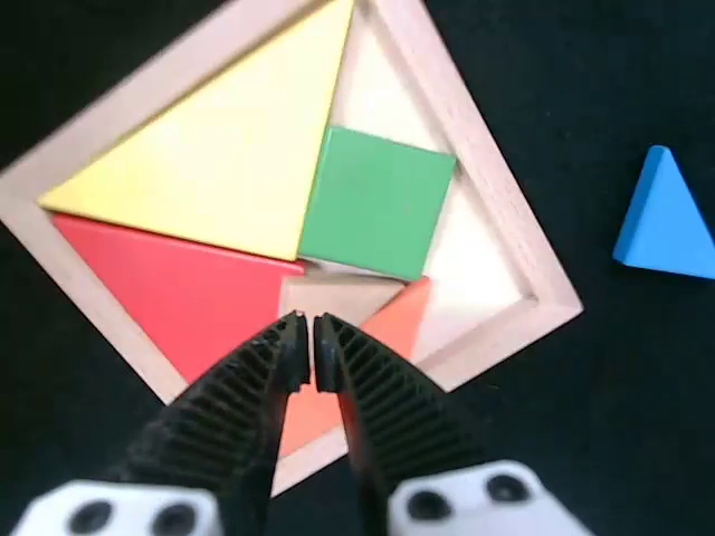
> What would you say the width of the green square seen at <374, 201> is? Answer in cm.
3.6
> camera to the large red triangle seen at <169, 295> distance pls
Answer in cm.
14.5
> If I'm looking through this camera, how far away is the light blue triangle seen at <667, 221>? Answer in cm.
14.5
